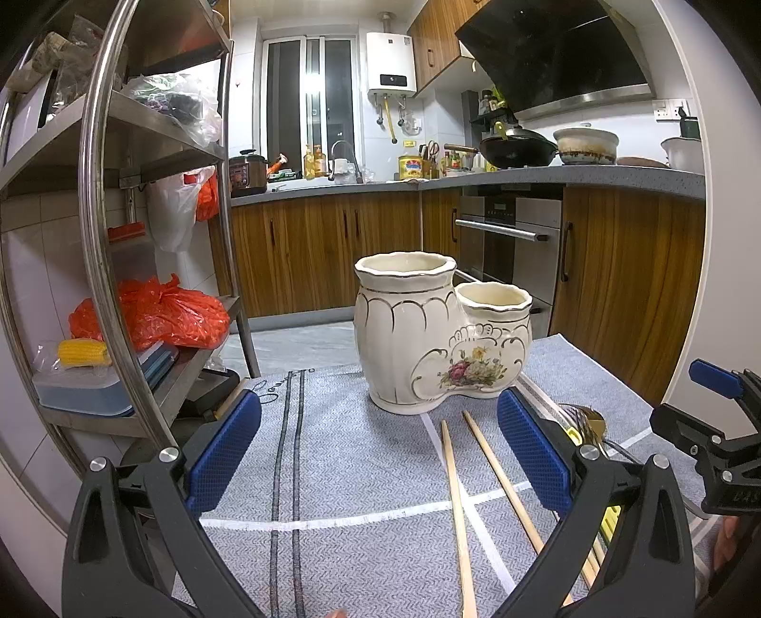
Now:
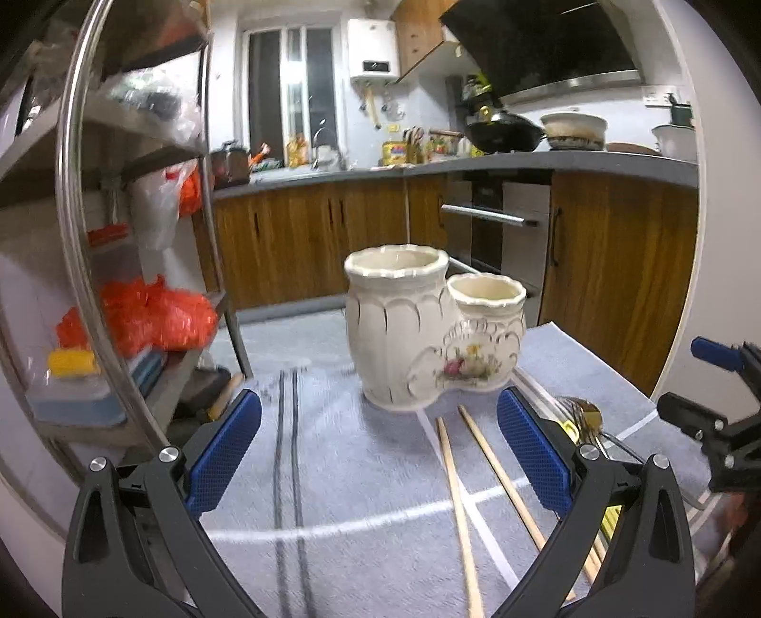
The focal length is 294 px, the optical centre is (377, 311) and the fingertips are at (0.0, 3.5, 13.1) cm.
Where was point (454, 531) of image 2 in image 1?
[452, 531]
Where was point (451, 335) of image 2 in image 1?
[457, 338]
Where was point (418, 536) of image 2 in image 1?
[415, 534]
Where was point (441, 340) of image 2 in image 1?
[447, 342]
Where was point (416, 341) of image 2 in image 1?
[422, 342]
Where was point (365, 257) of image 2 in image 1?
[375, 260]
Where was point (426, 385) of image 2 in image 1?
[431, 387]
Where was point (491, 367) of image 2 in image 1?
[496, 372]
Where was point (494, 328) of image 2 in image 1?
[499, 333]
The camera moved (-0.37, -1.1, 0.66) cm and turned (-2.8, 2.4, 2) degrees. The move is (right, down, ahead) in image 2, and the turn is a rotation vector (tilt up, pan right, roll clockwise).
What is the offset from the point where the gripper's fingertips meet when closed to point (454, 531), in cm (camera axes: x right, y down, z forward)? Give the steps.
In image 1: (452, 531)
Lens distortion: too large to triangulate
Depth by eye ≈ 14.4 cm
Right of the camera ≈ 4.9 cm
Down from the camera ≈ 14.1 cm
Offset = (right, down, depth) − fingertips = (4.9, 14.1, 14.4) − (0.0, 3.5, 13.1) = (4.9, 10.6, 1.3) cm
If I closed now, would that point be between the fingertips? no
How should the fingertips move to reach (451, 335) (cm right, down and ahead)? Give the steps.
In image 1: (457, 338)
Lens distortion: small
Without the rotation = (457, 338) rotated by (2.8, -2.4, -2) degrees = (444, 321)
Disparity in y = 321 − 335 = -14 px
Pixels from centre = 321 − 311 = 10 px
Depth = (focal length × move down − pixels from centre × move ahead) ÷ disparity = (294 × (-1.1) − 10 × 0.66) ÷ (-14) = (-323.4 − 6.6) ÷ (-14) = -330 ÷ (-14) = 23.6 cm
Right of the camera ≈ 6.1 cm
Down from the camera ≈ 2.0 cm
Offset = (right, down, depth) − fingertips = (6.1, 2.0, 23.6) − (0.0, 3.5, 13.1) = (6.1, -1.5, 10.5) cm
If I closed now, would that point be between the fingertips? no
